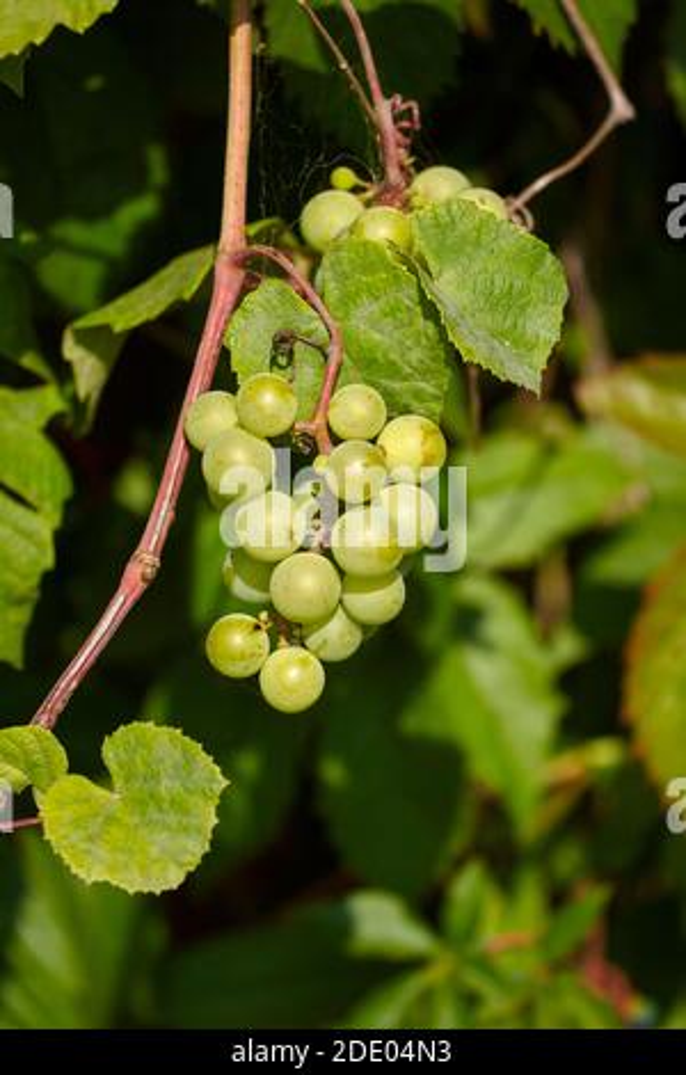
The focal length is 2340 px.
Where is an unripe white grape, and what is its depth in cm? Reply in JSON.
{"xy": [305, 588], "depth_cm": 51.7}
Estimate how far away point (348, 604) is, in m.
0.533
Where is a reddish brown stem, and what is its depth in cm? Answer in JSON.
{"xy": [334, 341], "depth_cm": 54.8}
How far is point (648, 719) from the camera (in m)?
0.801
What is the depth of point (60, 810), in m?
0.505
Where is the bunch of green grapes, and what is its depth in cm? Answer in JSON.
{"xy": [309, 543], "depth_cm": 53.0}
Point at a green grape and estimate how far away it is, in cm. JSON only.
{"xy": [238, 463], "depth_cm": 52.2}
